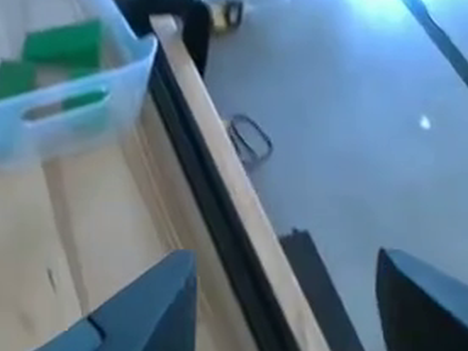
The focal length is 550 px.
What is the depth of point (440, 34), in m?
2.02
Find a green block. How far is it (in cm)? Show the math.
Position in the image: (66, 46)
Opposite edges: (24, 44), (100, 44)
Apparent size = 100 - 24 = 76 px
True size ≈ 6.1 cm
Distance from the camera = focal length × true size / apparent size = 550 × 6.1 / 76 = 44.1 cm
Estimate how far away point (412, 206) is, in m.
1.56
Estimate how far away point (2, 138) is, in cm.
35.9
